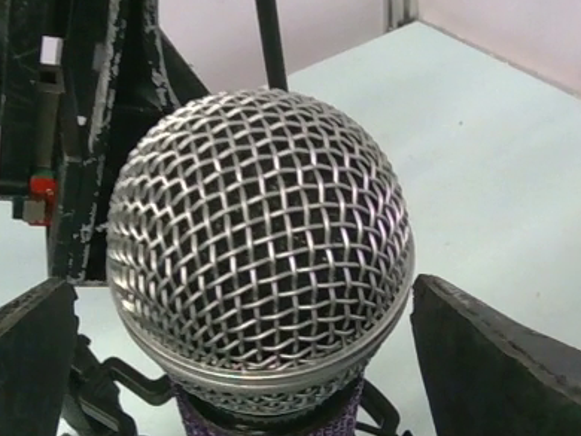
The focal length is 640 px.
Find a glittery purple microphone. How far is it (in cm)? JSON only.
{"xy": [264, 244], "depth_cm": 9.0}
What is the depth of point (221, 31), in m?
0.72
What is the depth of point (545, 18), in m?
0.63
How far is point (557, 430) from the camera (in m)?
0.08
